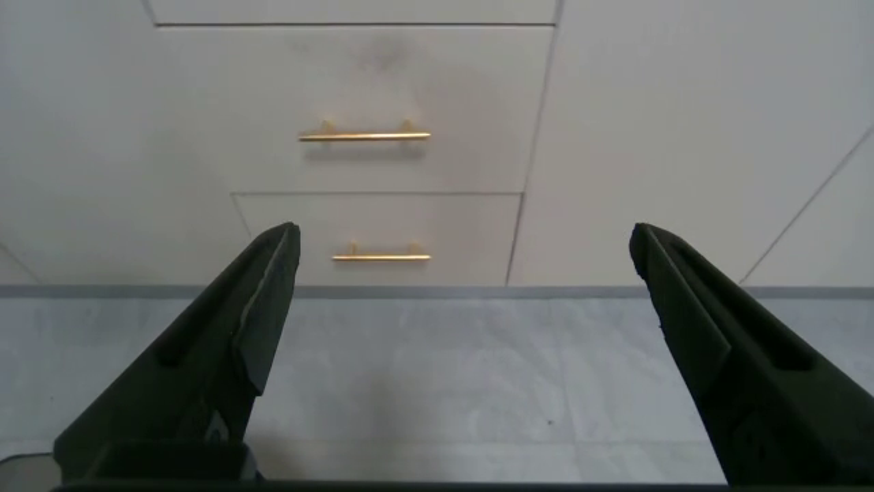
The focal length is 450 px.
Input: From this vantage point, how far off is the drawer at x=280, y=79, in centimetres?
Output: The drawer at x=280, y=79 sits about 49.3 centimetres away.
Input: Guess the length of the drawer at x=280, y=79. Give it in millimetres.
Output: Roughly 414 millimetres.
